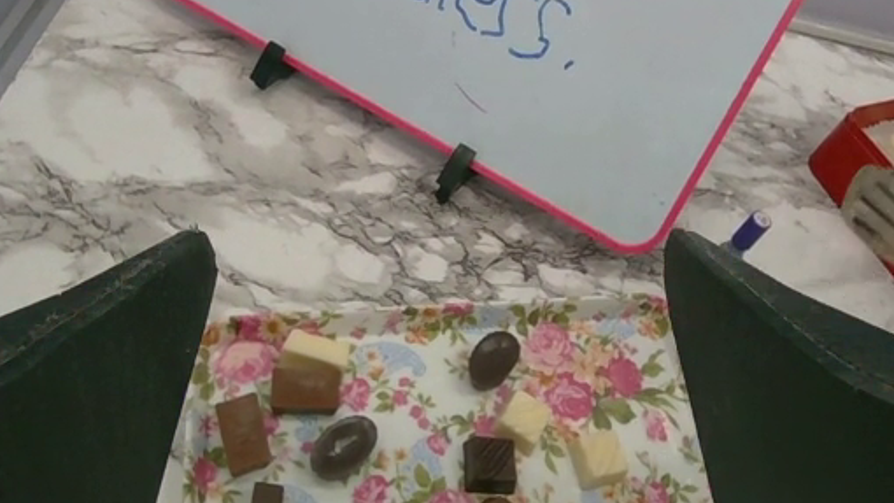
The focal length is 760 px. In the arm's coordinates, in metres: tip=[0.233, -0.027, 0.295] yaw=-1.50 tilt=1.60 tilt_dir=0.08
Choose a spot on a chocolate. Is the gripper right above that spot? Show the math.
Chocolate: at (495, 353)
Spot straight below the gripper: below the image
Gap right in the image ≈ 0.083 m
Gap up in the image ≈ 0.115 m
Image right, in the arm's axes = (cos(yaw), sin(yaw)) = (cos(-1.50), sin(-1.50)) = (0.071, -0.997)
Image up, in the arm's axes = (-sin(yaw), cos(yaw)) = (0.997, 0.071)
Move = gap right * image right + gap up * image up = 0.083 * (0.071, -0.997) + 0.115 * (0.997, 0.071) = (0.121, -0.075) m
New position = tip + move = (0.233, -0.027) + (0.121, -0.075) = (0.354, -0.102) m
Distance to move = sqrt(0.121^2 + (-0.075)^2) = 0.142 m
Lined up (within 0.02 m)? 0.142 >= 0.02, so no
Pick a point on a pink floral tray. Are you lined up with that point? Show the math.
Pink floral tray: at (598, 365)
Spot straight below the gripper: below the image
Gap right in the image ≈ 0.154 m
Gap up in the image ≈ 0.125 m
Image right, in the arm's axes = (cos(yaw), sin(yaw)) = (cos(-1.50), sin(-1.50)) = (0.071, -0.997)
Image up, in the arm's axes = (-sin(yaw), cos(yaw)) = (0.997, 0.071)
Move = gap right * image right + gap up * image up = 0.154 * (0.071, -0.997) + 0.125 * (0.997, 0.071) = (0.136, -0.145) m
New position = tip + move = (0.233, -0.027) + (0.136, -0.145) = (0.369, -0.172) m
Distance to move = sqrt(0.136^2 + (-0.145)^2) = 0.199 m
Lined up (within 0.02 m)? 0.199 >= 0.02, so no
